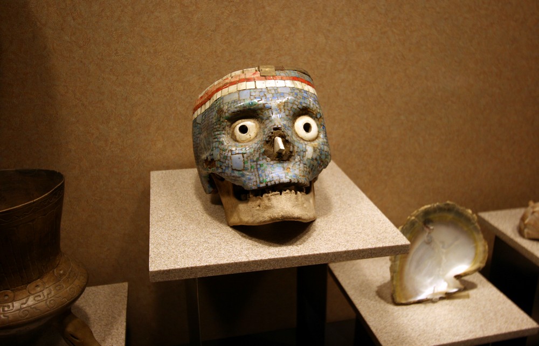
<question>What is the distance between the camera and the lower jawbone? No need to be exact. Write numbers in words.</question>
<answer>Seventy-eight centimetres.</answer>
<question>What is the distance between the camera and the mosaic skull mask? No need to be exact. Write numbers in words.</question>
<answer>Seventy-eight centimetres.</answer>
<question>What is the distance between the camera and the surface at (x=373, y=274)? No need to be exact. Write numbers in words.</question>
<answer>One hundred six centimetres.</answer>
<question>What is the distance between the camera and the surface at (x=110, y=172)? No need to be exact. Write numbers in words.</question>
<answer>One hundred one centimetres.</answer>
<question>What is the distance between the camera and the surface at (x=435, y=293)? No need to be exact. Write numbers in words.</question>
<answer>Ninety-nine centimetres.</answer>
